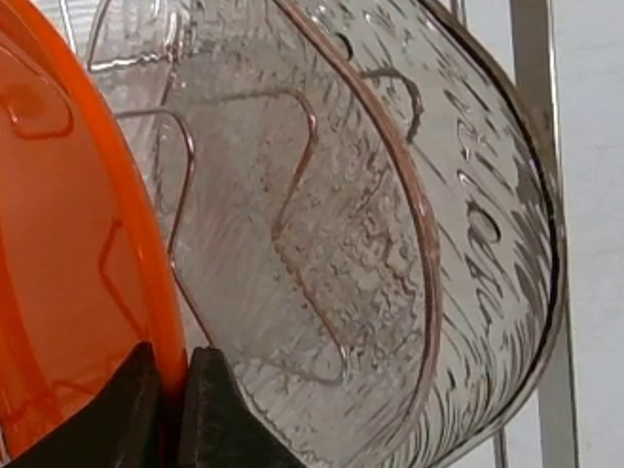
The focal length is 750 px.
How far away from the viewer does the spot at pixel (488, 80) sit? Roughly 152 millimetres
I want to know how far the spot at pixel (372, 76) is from the camera. Roughly 168 millimetres
how far apart the spot at pixel (372, 76) and the spot at pixel (198, 323) Roughly 108 millimetres
From the camera's point of view, is the spot at pixel (294, 330) more than 300 millimetres away? No
Would you say the spot at pixel (198, 323) sits under 180 millimetres away from the camera? No
Say the depth of the spot at pixel (4, 154). Roughly 182 millimetres
How long would a straight line from the spot at pixel (4, 154) to the spot at pixel (118, 35) be? Roughly 61 millimetres
Estimate the true distance between the spot at pixel (488, 80) and the spot at pixel (255, 383). Roughly 115 millimetres
